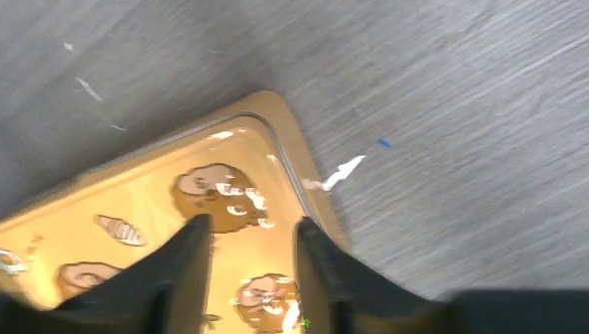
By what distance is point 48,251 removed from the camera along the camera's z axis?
0.695ft

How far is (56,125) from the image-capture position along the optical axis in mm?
243

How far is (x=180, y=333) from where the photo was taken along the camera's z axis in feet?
0.296

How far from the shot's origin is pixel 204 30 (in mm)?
220

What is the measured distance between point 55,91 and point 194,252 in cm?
18.2

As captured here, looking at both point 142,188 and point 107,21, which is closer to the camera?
point 142,188

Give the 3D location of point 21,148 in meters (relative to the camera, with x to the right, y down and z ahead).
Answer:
(-0.168, -0.011, 0.250)

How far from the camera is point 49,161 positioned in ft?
0.826

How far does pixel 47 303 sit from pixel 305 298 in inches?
7.21

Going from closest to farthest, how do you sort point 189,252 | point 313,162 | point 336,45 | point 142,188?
point 189,252
point 142,188
point 336,45
point 313,162

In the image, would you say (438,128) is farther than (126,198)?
Yes

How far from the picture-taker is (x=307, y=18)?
0.215 meters

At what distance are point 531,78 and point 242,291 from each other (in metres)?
0.176

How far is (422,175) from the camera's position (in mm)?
239

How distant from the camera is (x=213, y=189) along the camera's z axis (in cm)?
18.9

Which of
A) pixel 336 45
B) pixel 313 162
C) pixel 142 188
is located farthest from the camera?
pixel 313 162

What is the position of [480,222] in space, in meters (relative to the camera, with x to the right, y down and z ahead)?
(0.102, 0.031, 0.246)

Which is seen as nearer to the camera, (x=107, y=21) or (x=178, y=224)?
(x=178, y=224)

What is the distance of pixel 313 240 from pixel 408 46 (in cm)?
13.7

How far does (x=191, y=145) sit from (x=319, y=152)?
8.1 centimetres

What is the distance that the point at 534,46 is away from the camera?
0.214m

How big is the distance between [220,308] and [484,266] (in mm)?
153

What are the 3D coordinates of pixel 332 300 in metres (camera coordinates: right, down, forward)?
(0.007, 0.024, 0.077)
